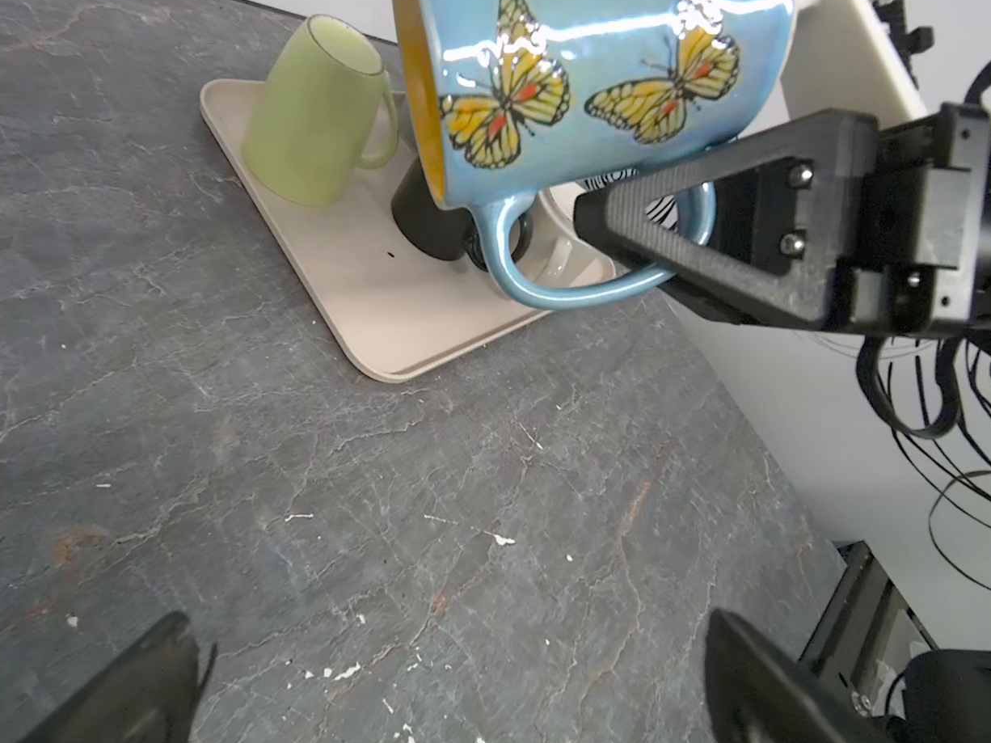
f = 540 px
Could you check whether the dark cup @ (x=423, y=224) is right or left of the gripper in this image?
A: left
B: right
A
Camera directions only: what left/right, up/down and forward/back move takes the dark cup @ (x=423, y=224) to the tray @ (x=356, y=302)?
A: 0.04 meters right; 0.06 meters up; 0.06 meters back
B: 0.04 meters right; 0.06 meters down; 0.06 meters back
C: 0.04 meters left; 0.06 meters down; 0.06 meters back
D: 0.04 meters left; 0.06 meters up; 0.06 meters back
C
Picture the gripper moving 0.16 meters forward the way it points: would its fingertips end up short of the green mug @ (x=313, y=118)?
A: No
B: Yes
B
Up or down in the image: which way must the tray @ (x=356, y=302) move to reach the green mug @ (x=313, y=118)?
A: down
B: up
B
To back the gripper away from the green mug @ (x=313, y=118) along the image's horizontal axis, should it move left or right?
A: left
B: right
B
